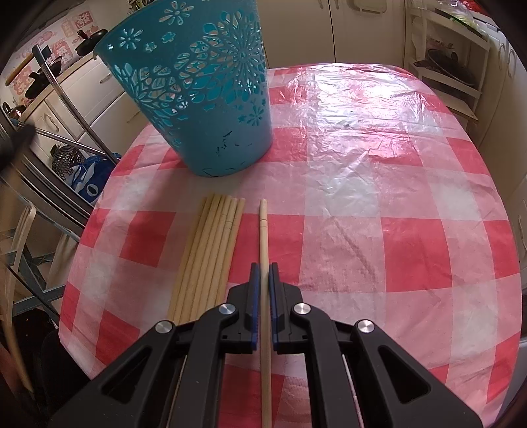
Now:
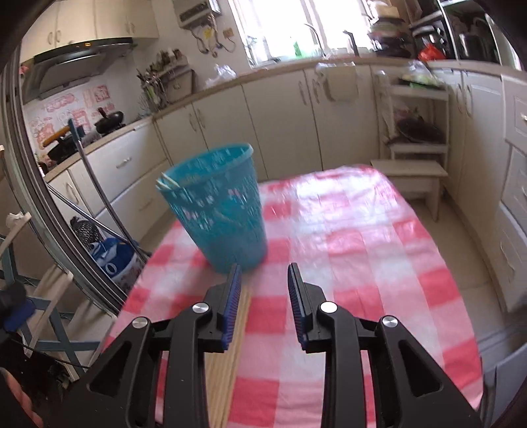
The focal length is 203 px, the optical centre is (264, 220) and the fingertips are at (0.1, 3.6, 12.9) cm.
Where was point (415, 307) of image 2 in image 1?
[482, 270]
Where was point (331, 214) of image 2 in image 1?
[366, 108]
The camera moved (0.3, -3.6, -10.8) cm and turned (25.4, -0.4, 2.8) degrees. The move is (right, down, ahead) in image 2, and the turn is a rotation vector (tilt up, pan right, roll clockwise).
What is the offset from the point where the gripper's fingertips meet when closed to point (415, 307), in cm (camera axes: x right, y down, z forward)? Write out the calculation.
Same point in image 1: (482, 270)
Lens distortion: too large to triangulate
Depth by eye: about 16.5 cm
Right of the camera: about 16.8 cm
Down from the camera: about 9.7 cm
Offset = (right, down, depth) - fingertips = (16.8, 9.7, 16.5) - (0.1, 3.6, 12.9) = (16.7, 6.1, 3.6) cm
Would closing now pinch that exact spot? no
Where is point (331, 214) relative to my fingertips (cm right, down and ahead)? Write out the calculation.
Same point in image 1: (366, 108)
Lens distortion: too large to triangulate
Depth by eye: about 34.5 cm
Right of the camera: about 11.8 cm
Down from the camera: about -1.0 cm
Offset = (right, down, depth) - fingertips = (11.8, -1.0, 34.5) - (0.1, 3.6, 12.9) = (11.7, -4.6, 21.6) cm
Would closing now pinch that exact spot? no
